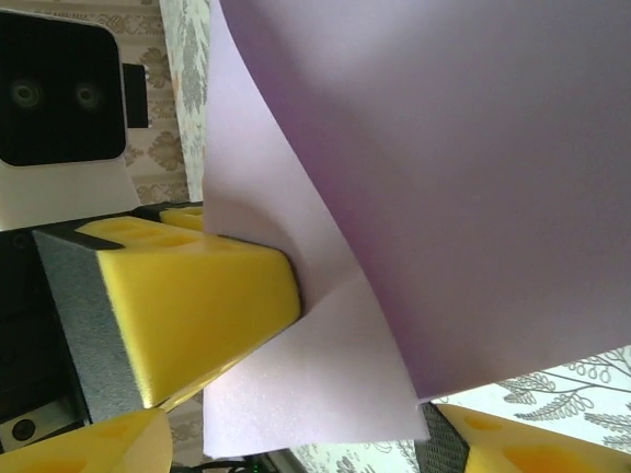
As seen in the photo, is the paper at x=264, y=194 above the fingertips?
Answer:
Yes.
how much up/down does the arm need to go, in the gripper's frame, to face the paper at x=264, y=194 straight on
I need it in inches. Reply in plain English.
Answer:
The up/down offset of the paper at x=264, y=194 from the tool axis, in the tool frame, is 2 in up.
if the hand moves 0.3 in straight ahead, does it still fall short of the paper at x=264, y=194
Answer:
yes
